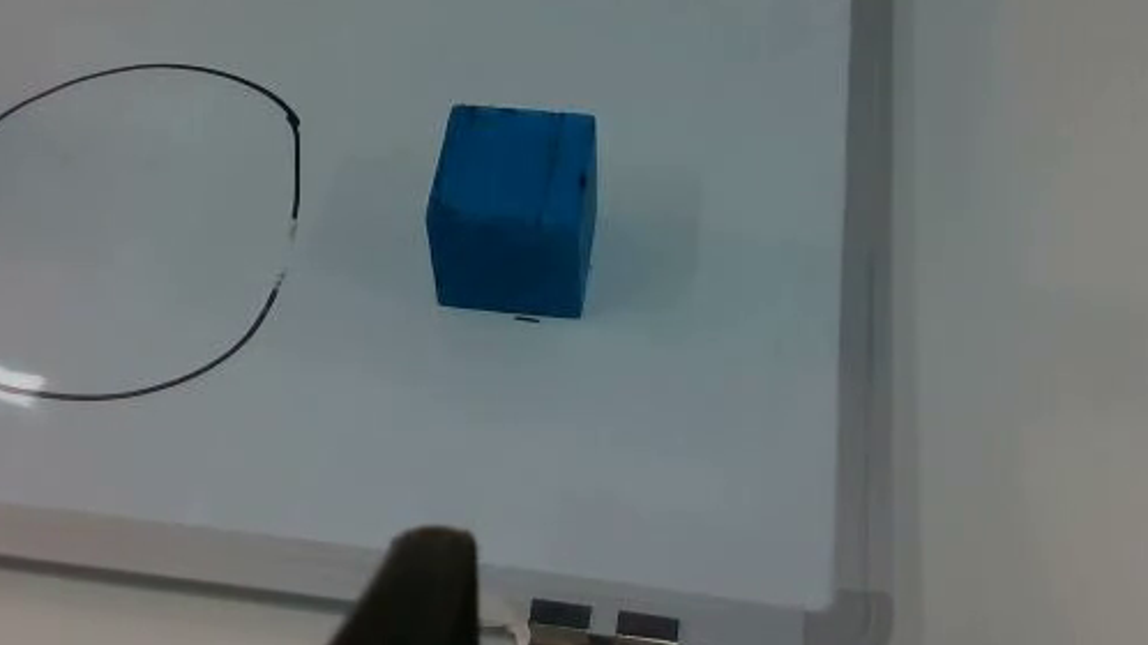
Determine which object is narrower in real life: the circle or the blue cube @ <517, 210>. Answer: blue cube
For the circle, the stationary target, which direction must the blue cube @ <517, 210> be moved horizontally in the image? Answer: left
